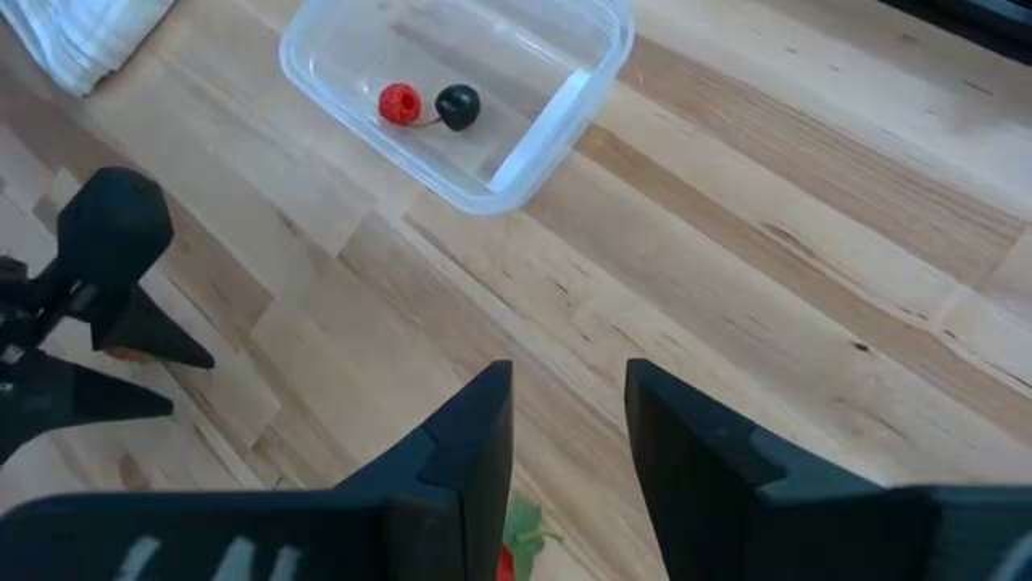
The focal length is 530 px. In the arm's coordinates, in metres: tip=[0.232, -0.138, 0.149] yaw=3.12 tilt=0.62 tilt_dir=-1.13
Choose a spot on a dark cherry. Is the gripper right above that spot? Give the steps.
Dark cherry: at (457, 104)
Going straight down, the gripper lands at: (642, 388)
Gap right in the image ≈ -0.091 m
Gap up in the image ≈ 0.153 m
Image right, in the arm's axes = (cos(yaw), sin(yaw)) = (cos(3.12), sin(3.12)) = (-1.000, 0.022)
Image up, in the arm's axes = (-sin(yaw), cos(yaw)) = (-0.022, -1.000)
Move = gap right × image right + gap up × image up = -0.091 × (-1.000, 0.022) + 0.153 × (-0.022, -1.000) = (0.088, -0.155) m
New position = tip + move = (0.232, -0.138) + (0.088, -0.155) = (0.320, -0.293) m
Distance to move = √(0.088² + (-0.155)²) = 0.178 m
Lined up (within 0.02 m)? 0.178 ≥ 0.02, so no
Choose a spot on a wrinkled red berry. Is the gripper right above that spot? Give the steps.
Wrinkled red berry: at (399, 97)
Going straight down, the gripper lands at: (642, 388)
Gap right in the image ≈ -0.129 m
Gap up in the image ≈ 0.164 m
Image right, in the arm's axes = (cos(yaw), sin(yaw)) = (cos(3.12), sin(3.12)) = (-1.000, 0.022)
Image up, in the arm's axes = (-sin(yaw), cos(yaw)) = (-0.022, -1.000)
Move = gap right × image right + gap up × image up = -0.129 × (-1.000, 0.022) + 0.164 × (-0.022, -1.000) = (0.125, -0.167) m
New position = tip + move = (0.232, -0.138) + (0.125, -0.167) = (0.357, -0.305) m
Distance to move = √(0.125² + (-0.167)²) = 0.209 m
Lined up (within 0.02 m)? 0.209 ≥ 0.02, so no
